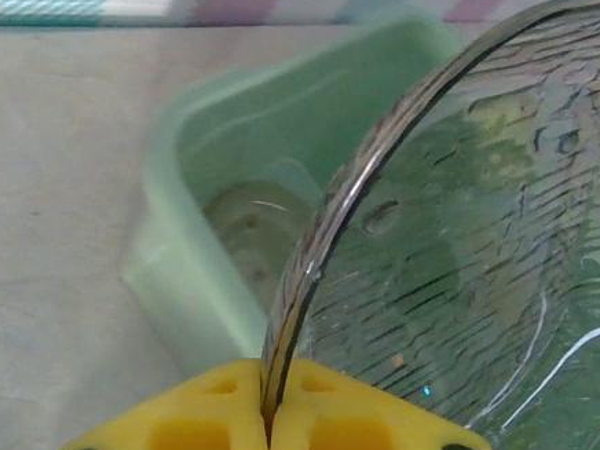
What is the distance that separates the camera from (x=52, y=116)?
16.18 inches

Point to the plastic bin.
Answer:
(182, 281)

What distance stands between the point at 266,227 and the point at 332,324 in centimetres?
34.5

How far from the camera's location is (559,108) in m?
0.136

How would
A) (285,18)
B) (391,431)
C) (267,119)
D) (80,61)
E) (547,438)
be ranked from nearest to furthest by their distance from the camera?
(391,431), (547,438), (267,119), (80,61), (285,18)

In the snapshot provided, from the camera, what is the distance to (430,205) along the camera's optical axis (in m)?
0.128

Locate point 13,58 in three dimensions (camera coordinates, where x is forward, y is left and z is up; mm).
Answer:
(409, 230, 133)

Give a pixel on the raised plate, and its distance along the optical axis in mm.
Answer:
[518,266], 155 mm

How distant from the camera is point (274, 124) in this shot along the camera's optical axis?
37.1 cm

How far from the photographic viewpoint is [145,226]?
0.308 metres

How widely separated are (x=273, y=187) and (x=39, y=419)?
0.819 ft

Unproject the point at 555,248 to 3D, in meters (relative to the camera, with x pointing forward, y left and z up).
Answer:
(0.161, -0.073, -0.006)

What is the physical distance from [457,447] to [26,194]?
38.9 centimetres

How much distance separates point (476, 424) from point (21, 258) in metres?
0.319

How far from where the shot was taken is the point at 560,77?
0.131m

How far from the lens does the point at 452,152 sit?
4.86 inches

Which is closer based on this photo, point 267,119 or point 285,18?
point 267,119

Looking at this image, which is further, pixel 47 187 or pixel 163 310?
pixel 47 187

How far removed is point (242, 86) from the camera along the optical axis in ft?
0.877
